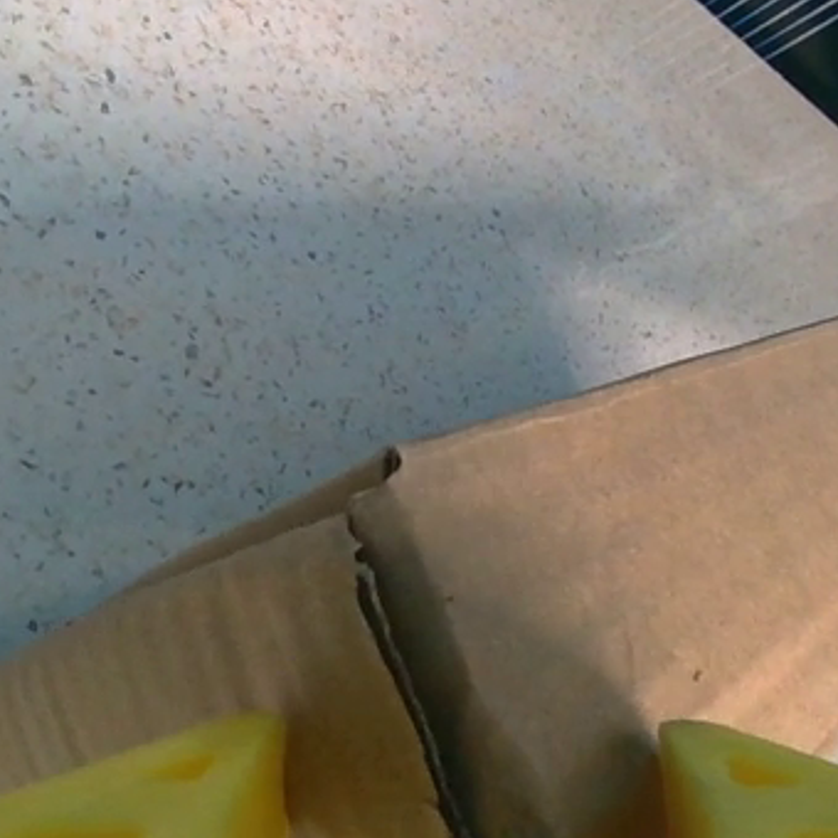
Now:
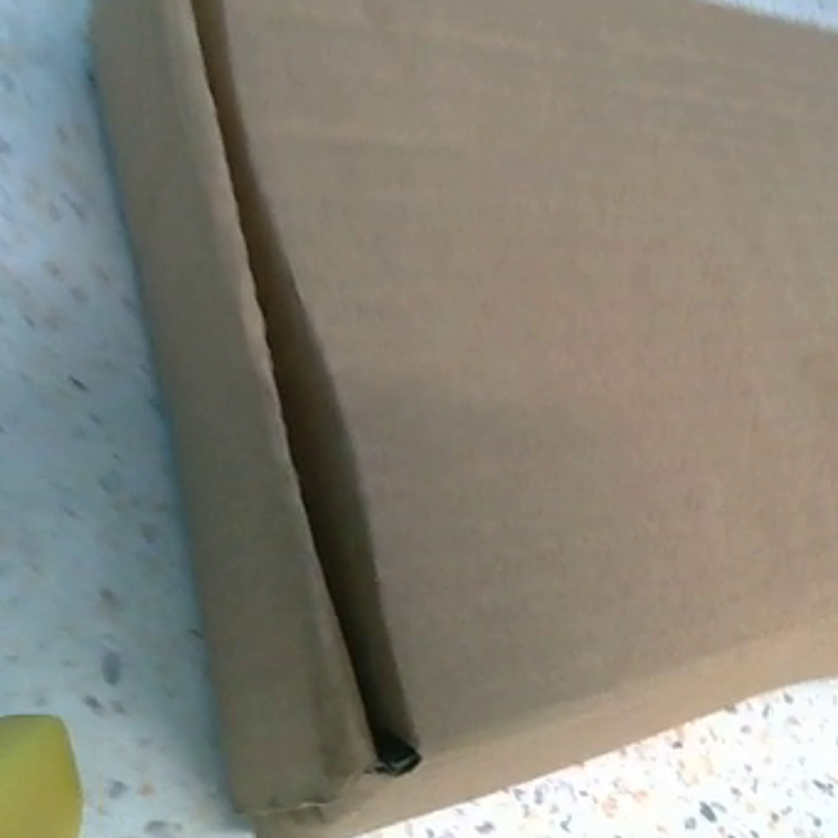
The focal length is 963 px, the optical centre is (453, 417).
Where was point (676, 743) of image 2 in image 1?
hidden
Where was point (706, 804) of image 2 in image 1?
hidden
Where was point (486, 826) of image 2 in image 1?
hidden
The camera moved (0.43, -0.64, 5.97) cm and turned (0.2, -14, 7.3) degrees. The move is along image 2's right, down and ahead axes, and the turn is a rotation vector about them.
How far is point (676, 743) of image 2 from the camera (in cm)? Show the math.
Match in image 1: hidden, so can't triangulate
Estimated depth ≈ 22.0 cm
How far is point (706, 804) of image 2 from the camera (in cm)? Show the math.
Match in image 1: hidden, so can't triangulate
Estimated depth ≈ 21.8 cm
